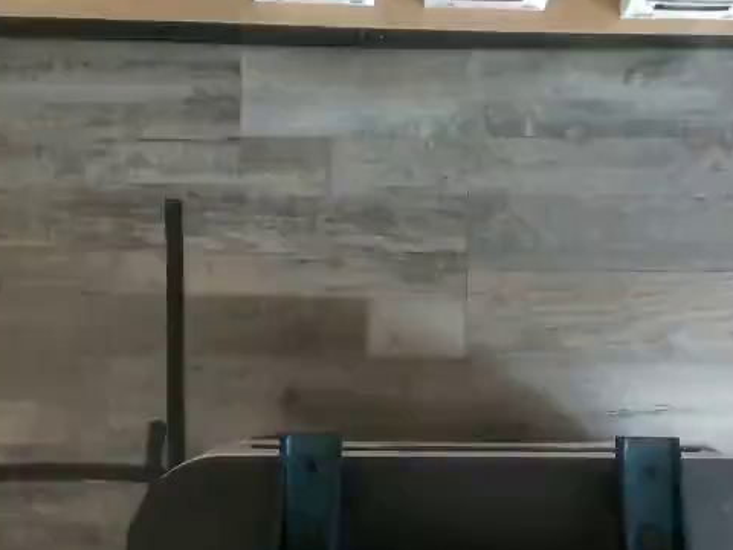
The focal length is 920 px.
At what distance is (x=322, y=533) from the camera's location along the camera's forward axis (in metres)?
0.592

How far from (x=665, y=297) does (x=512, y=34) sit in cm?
32.3

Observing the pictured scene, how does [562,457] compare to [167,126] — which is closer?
[562,457]

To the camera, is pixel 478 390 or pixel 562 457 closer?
pixel 562 457

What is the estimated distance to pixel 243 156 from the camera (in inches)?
39.94

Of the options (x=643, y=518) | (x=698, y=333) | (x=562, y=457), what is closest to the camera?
(x=643, y=518)

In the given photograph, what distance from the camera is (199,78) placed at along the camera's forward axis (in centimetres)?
102.1

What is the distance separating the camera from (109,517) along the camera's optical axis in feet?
3.315

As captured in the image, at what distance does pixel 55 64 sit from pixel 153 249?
225 mm

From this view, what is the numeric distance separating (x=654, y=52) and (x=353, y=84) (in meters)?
0.323

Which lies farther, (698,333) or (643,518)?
(698,333)

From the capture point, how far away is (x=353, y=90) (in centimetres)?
100.8

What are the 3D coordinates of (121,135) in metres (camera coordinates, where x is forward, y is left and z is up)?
(1.026, 0.265, 0.151)

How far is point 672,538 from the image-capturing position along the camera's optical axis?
59.0 centimetres

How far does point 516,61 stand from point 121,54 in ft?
1.402

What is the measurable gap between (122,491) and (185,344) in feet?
0.568

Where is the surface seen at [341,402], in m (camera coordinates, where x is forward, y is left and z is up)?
(0.996, 0.028, -0.138)

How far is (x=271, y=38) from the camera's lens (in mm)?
1002

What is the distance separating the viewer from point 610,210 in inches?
38.63

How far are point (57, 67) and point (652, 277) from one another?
681 mm

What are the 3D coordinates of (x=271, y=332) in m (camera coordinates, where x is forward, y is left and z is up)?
(1.005, 0.104, -0.062)

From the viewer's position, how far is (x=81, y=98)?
1.030 m

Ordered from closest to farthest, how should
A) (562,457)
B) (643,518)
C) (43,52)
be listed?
1. (643,518)
2. (562,457)
3. (43,52)
